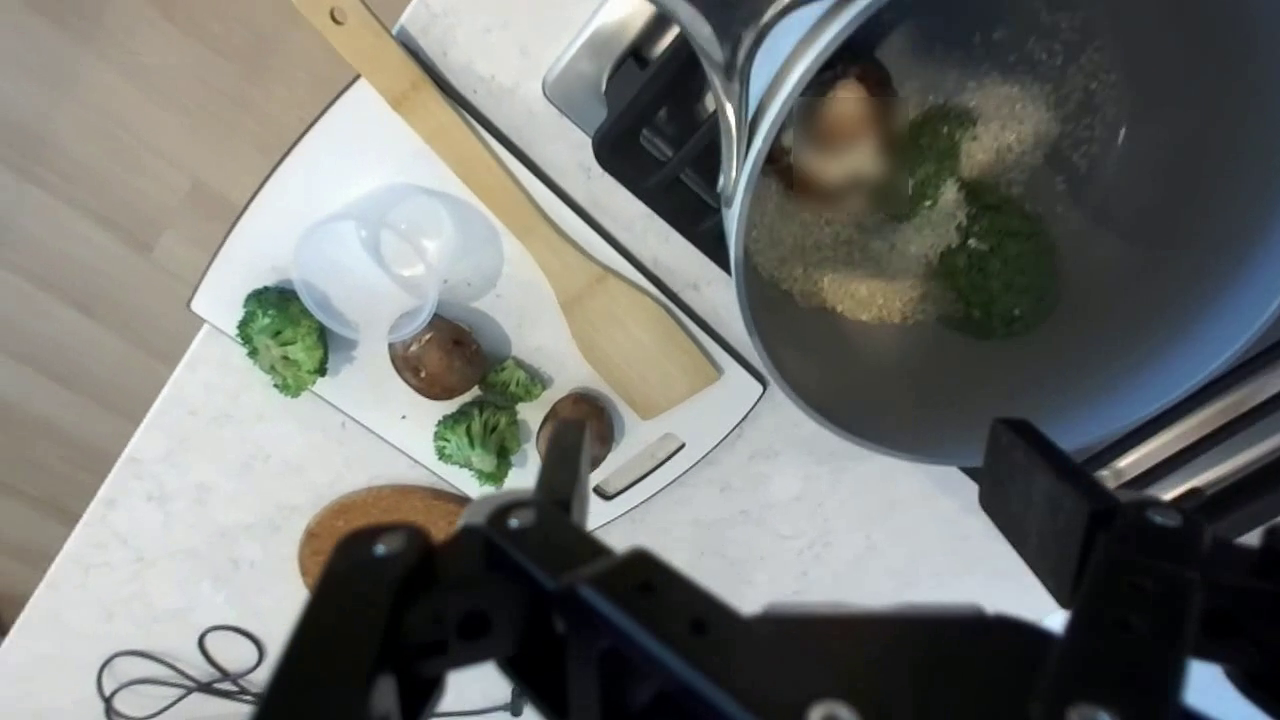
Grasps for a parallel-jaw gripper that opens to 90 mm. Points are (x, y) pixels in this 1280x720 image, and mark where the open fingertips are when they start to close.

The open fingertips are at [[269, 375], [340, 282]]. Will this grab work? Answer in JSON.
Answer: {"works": true}

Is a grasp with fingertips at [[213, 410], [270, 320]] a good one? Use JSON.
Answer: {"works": false, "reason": "finger_hits_object"}

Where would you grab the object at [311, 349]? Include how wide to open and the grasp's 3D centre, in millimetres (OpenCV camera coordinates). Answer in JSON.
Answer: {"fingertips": [[230, 286], [356, 361]], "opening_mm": 79, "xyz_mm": [-207, -22, 434]}

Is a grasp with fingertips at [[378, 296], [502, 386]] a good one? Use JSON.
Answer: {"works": true}

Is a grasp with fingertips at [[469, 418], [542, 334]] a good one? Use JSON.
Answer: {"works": false, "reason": "misses"}

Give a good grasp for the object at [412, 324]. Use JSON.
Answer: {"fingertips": [[375, 318], [502, 367]]}

